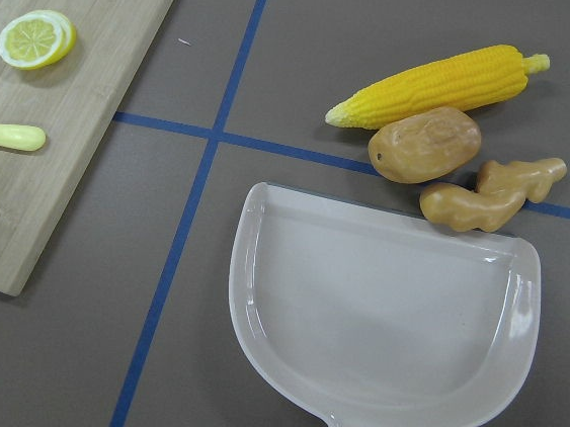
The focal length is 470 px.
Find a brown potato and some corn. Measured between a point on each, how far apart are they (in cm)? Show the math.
Brown potato: pixel (419, 148), depth: about 36.6 cm
Corn: pixel (483, 77), depth: about 40.3 cm
Difference in the image plane: about 8.9 cm
Depth difference = 40.3 - 36.6 = 3.7 cm
Total distance = sqrt(difference in the image plane^2 + depth difference^2) = sqrt(8.9^2 + 3.7^2) = 9.6 cm
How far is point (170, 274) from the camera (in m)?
0.382
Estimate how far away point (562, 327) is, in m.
0.369
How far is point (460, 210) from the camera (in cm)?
37.4
